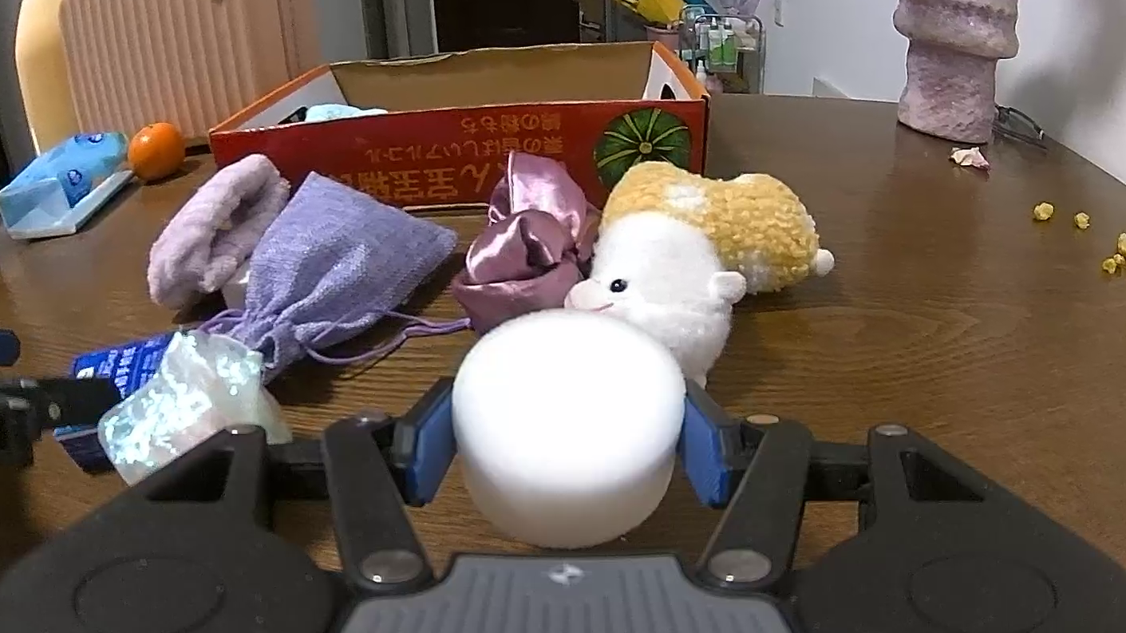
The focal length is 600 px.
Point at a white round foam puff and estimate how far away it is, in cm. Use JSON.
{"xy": [564, 401], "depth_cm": 12.0}
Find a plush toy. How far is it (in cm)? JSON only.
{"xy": [684, 243], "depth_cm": 23.0}
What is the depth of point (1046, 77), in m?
0.542
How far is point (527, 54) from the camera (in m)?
0.538
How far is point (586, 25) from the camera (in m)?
4.438
